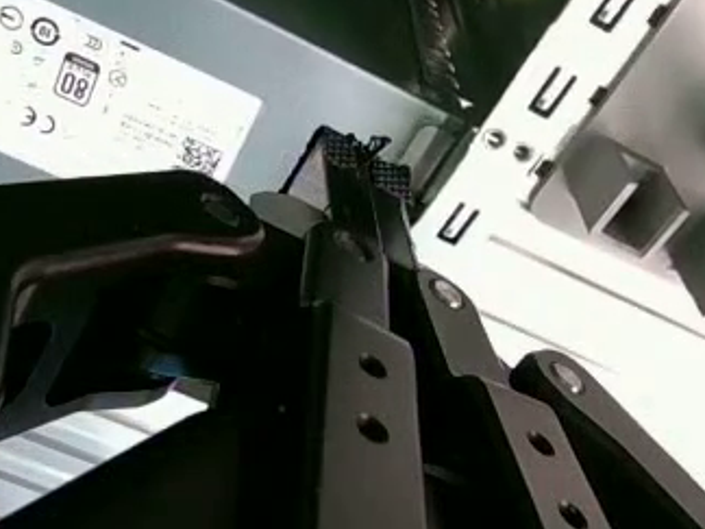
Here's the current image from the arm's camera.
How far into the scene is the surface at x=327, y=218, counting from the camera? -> approximately 13.6 centimeters
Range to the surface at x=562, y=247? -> approximately 41.3 centimeters
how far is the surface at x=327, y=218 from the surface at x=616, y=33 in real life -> approximately 8.3 centimeters
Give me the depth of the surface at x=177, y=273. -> approximately 10.5 centimeters
